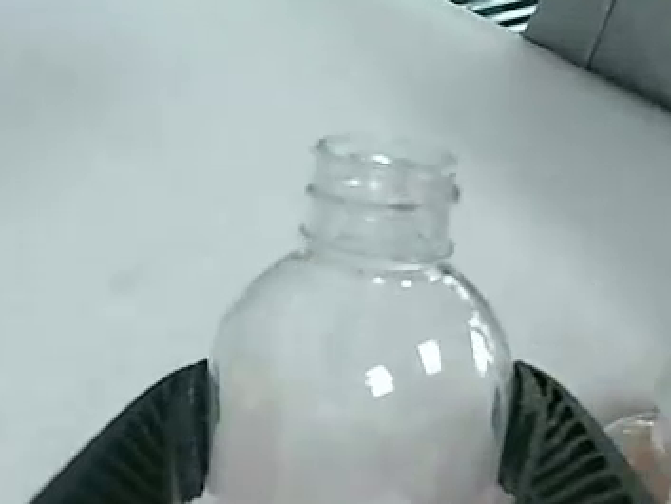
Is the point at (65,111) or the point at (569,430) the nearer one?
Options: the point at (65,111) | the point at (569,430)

the point at (569,430)

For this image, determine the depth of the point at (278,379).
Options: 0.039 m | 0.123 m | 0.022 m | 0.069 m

0.123 m

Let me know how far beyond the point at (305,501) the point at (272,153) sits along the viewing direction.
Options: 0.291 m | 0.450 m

0.291 m

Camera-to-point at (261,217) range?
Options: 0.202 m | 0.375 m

0.375 m

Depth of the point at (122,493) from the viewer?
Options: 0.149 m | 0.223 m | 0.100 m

0.100 m

